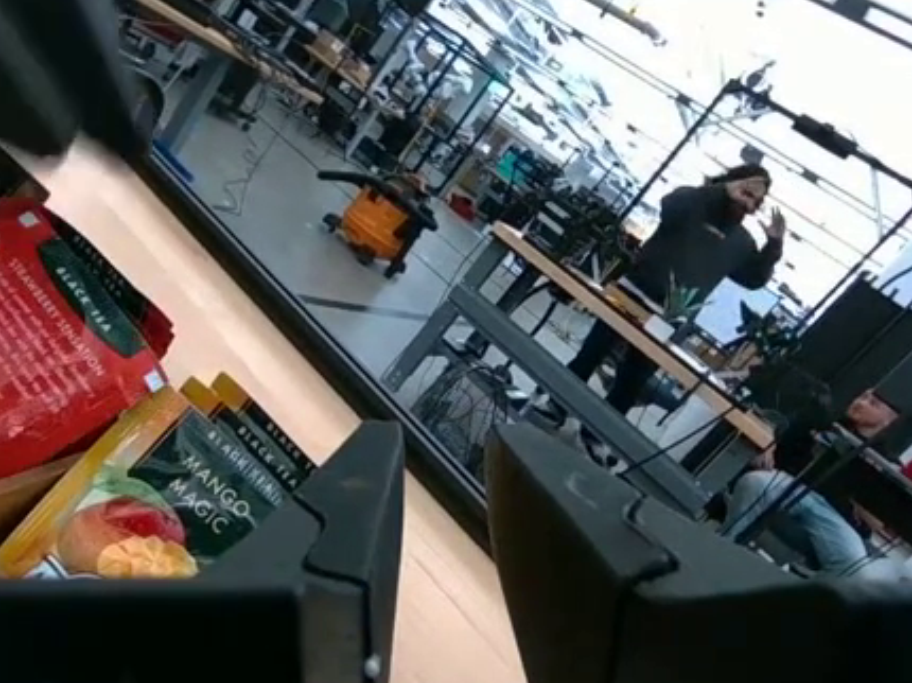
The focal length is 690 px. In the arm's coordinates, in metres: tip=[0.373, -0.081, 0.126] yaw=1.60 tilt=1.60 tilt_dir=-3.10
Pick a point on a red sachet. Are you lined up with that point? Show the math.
Red sachet: at (3, 361)
Where the gripper would land if it went straight down: below the picture
Gap right in the picture: about -0.085 m
Gap up in the picture: about 0.072 m
Picture right, in the arm's axes = (cos(yaw), sin(yaw)) = (cos(1.60), sin(1.60)) = (-0.029, 1.000)
Picture up, in the arm's axes = (-sin(yaw), cos(yaw)) = (-1.000, -0.029)
Move = gap right * picture right + gap up * picture up = -0.085 * (-0.029, 1.000) + 0.072 * (-1.000, -0.029) = (-0.070, -0.087) m
Goal = tip + move = (0.373, -0.081) + (-0.070, -0.087) = (0.303, -0.168) m
Distance to move = sqrt((-0.070)^2 + (-0.087)^2) = 0.112 m
Lined up (within 0.02 m)? 0.112 >= 0.02, so no
